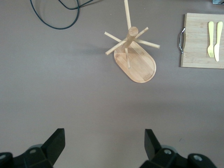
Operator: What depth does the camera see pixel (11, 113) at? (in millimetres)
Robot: 645 millimetres or so.
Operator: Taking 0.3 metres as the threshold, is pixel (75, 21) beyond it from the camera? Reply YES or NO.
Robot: YES
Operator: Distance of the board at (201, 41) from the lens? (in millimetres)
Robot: The camera is 612 millimetres from the board at (201, 41).
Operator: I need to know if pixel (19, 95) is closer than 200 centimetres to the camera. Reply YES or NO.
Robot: YES
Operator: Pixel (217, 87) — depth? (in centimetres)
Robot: Around 64.8 centimetres.
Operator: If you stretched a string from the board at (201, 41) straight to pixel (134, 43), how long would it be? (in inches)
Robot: Roughly 11.9 inches.
